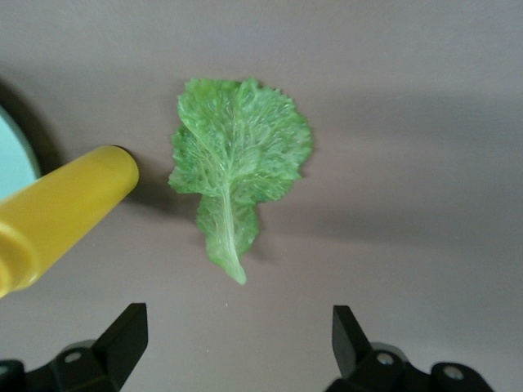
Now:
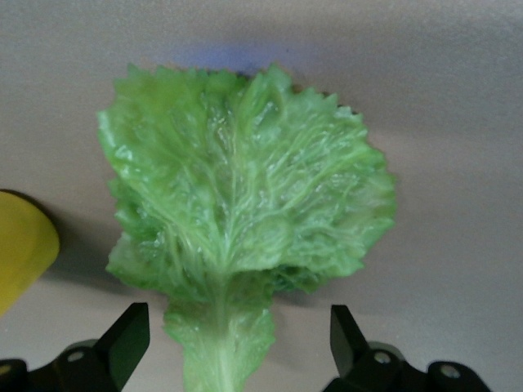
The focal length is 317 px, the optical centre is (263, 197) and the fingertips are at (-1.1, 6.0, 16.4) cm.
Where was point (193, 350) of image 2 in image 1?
[212, 230]
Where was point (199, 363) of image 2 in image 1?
[216, 237]
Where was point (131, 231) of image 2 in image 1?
[180, 165]
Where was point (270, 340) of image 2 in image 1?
[256, 230]
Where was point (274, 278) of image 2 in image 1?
[254, 179]
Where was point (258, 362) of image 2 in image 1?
[249, 243]
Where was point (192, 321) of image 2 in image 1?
[211, 211]
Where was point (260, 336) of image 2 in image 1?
[249, 226]
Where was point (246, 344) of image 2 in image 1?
[242, 229]
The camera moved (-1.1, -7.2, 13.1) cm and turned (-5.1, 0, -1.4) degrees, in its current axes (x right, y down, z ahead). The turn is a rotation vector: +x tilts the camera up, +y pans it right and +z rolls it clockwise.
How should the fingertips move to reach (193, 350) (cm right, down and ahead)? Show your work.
Match in image 1: (212, 230)
Lens distortion: small
Without the rotation = (212, 230) rotated by (5.1, 0, 1.4) degrees = (212, 200)
Parallax in y = 200 - 350 = -150 px
Pixels from centre = 200 - 197 = 3 px
Depth = (focal length × move down - pixels from centre × move ahead) / parallax = (317 × (-7.2) - 3 × 13.1) / (-150) = (-2282.4 - 39.3) / (-150) = -2321.7 / (-150) = 15.5 cm
Right of the camera = (x - centre x) × depth / focal length = (193 - 263) × 15.5 / 317 = -3.4 cm
Down from the camera = (y - centre y) × depth / focal length = (350 - 197) × 15.5 / 317 = 7.5 cm
From the fingertips = (right, down, depth) - fingertips = (-3.4, 7.5, 15.5) - (-1.1, 6.0, 16.4) = (-2.3, 1.5, -0.9) cm
Between the fingers? maybe
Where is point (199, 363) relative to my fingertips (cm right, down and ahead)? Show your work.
Match in image 1: (216, 237)
Lens distortion: small
Without the rotation = (216, 237) rotated by (5.1, 0, 1.4) degrees = (216, 207)
Parallax in y = 207 - 363 = -156 px
Pixels from centre = 207 - 197 = 10 px
Depth = (focal length × move down - pixels from centre × move ahead) / parallax = (317 × (-7.2) - 10 × 13.1) / (-156) = (-2282.4 - 131) / (-156) = -2413.4 / (-156) = 15.5 cm
Right of the camera = (x - centre x) × depth / focal length = (199 - 263) × 15.5 / 317 = -3.1 cm
Down from the camera = (y - centre y) × depth / focal length = (363 - 197) × 15.5 / 317 = 8.1 cm
From the fingertips = (right, down, depth) - fingertips = (-3.1, 8.1, 15.5) - (-1.1, 6.0, 16.4) = (-2.0, 2.1, -0.9) cm
Between the fingers? no
